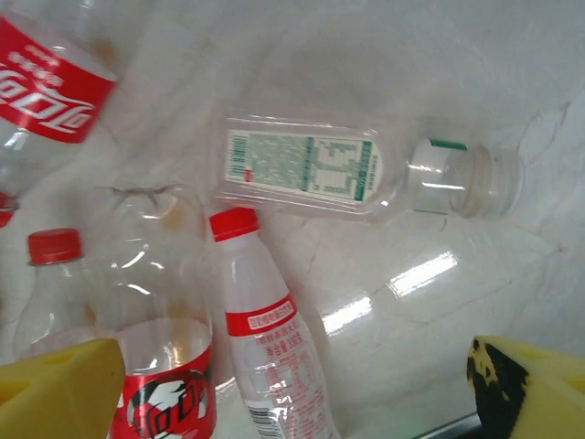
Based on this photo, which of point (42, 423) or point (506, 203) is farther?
point (506, 203)

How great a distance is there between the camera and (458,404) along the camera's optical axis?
0.256 metres

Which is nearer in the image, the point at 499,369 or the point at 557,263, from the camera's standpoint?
the point at 499,369

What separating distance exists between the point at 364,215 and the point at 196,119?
0.428ft

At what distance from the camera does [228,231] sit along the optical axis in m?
0.221

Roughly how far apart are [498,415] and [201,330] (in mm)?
187

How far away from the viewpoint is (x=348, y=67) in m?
0.220

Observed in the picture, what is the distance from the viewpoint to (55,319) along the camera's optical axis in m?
0.240

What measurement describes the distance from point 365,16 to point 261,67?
6.9 centimetres

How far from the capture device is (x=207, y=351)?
23.0cm

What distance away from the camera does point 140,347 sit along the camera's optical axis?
0.214 meters

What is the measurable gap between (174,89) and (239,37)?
54 mm

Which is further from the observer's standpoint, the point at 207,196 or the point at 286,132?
the point at 207,196

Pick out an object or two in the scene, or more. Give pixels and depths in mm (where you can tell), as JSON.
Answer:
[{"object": "red-capped white bottle", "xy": [270, 337], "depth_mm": 211}, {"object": "clear green-labelled bottle", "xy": [356, 169]}]

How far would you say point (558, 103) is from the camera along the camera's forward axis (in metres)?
0.211

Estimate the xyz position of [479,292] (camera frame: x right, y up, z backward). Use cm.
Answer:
(12.8, -4.8, -23.8)

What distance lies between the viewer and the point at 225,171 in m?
0.183

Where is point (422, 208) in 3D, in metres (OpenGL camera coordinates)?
(0.072, 0.006, -0.193)
